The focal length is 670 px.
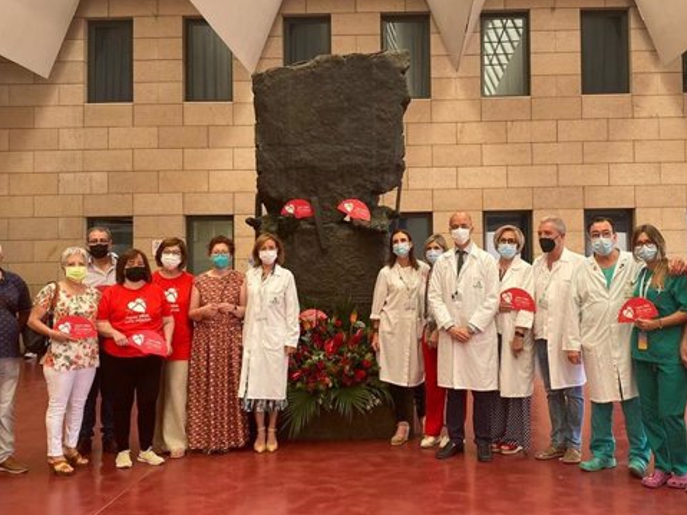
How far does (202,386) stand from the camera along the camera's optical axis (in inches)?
193

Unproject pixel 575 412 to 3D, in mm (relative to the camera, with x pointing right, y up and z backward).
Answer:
(1591, -1062, -4510)

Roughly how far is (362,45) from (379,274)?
7413 millimetres

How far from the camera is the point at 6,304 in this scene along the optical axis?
4521 mm

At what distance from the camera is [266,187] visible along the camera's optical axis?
5.69 m

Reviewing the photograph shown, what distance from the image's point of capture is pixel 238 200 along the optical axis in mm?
11620

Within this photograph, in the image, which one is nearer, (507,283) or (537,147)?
(507,283)

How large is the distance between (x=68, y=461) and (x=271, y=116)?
9.83 feet

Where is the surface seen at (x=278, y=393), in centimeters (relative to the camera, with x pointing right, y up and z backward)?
(-45, -96, -484)

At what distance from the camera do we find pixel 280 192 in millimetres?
5640

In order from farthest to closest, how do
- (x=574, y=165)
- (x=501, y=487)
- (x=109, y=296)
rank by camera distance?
(x=574, y=165)
(x=109, y=296)
(x=501, y=487)

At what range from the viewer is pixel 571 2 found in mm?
11166

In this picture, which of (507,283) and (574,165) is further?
(574,165)

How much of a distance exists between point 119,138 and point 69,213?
152cm

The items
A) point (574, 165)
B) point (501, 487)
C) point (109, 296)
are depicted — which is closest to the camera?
point (501, 487)

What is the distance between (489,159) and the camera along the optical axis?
36.9 ft

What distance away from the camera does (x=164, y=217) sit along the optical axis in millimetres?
11727

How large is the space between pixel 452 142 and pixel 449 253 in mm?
6912

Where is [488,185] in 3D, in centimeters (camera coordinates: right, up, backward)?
(246, 122, -1124)

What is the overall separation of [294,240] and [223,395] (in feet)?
4.51

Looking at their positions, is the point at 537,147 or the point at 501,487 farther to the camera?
the point at 537,147

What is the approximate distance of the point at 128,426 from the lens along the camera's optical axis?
477cm

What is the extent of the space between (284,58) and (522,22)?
4.19 meters
